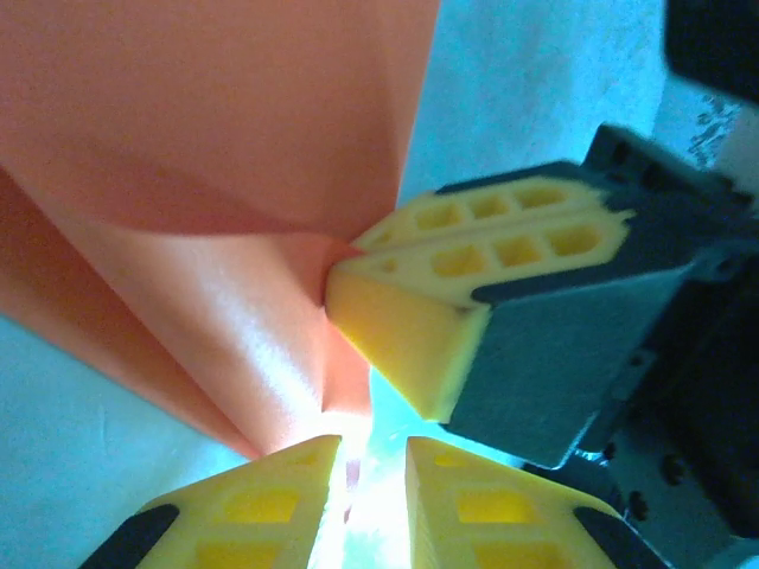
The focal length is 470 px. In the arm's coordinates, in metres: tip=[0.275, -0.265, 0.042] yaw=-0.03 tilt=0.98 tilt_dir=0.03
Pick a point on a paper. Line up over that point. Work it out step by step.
Paper: pixel (225, 155)
Spot straight below the gripper: (285, 414)
Error right in the image ~ -0.006 m
Error up in the image ~ 0.057 m
Image right, in the arm's axes = (cos(yaw), sin(yaw)) = (cos(-0.03), sin(-0.03)) = (1.000, -0.030)
Image up, in the arm's axes = (-sin(yaw), cos(yaw)) = (0.030, 1.000)
Move = error right * image right + error up * image up = -0.006 * (1.000, -0.030) + 0.057 * (0.030, 1.000) = (-0.004, 0.057) m
New position = tip + move = (0.275, -0.265) + (-0.004, 0.057) = (0.271, -0.208) m
Length of the move = sqrt((-0.004)**2 + 0.057**2) = 0.057 m
Lined up to begin with (within 0.02 m)? 0.057 >= 0.02, so no
